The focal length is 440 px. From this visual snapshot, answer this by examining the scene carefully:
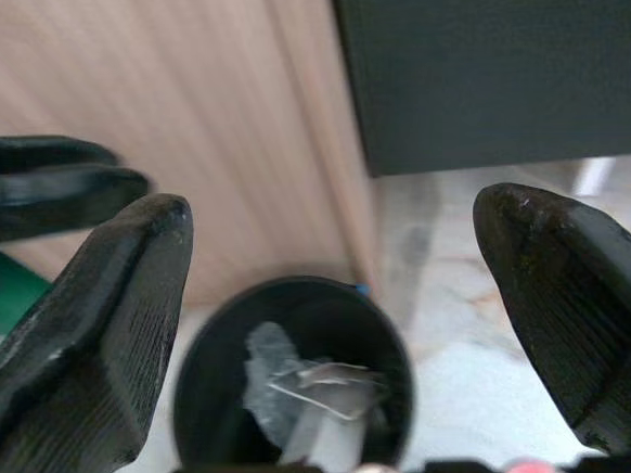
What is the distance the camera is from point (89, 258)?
0.065 m

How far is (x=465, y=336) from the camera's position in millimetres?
800

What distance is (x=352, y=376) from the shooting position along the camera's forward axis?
69.7 centimetres

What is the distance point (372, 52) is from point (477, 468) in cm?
52.5

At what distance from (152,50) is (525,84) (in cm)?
44.3

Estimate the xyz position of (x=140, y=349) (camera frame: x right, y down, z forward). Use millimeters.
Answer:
(-28, 18, 68)

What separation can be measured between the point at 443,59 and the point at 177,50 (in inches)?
12.72

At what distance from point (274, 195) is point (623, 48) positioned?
1.405ft

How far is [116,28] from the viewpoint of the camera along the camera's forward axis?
33.4 centimetres

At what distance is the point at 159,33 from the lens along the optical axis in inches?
13.23

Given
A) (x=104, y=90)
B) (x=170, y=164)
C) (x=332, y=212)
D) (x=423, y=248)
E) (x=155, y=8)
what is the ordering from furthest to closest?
(x=423, y=248) → (x=332, y=212) → (x=170, y=164) → (x=104, y=90) → (x=155, y=8)

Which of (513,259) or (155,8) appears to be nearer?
(513,259)

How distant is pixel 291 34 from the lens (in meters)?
0.346

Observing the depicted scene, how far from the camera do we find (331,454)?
0.579m

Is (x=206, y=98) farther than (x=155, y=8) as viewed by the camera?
Yes

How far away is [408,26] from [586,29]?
0.629ft

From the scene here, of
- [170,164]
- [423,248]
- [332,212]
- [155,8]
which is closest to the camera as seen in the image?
[155,8]

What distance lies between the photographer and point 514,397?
0.728m

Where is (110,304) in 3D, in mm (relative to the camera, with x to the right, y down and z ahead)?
(-29, 9, 60)

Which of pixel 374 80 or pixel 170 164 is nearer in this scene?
pixel 170 164

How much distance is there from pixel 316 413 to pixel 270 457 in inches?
3.75

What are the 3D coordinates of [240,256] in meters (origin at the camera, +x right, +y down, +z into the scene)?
(-0.114, 0.030, 0.656)

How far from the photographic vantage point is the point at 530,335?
8.5 centimetres
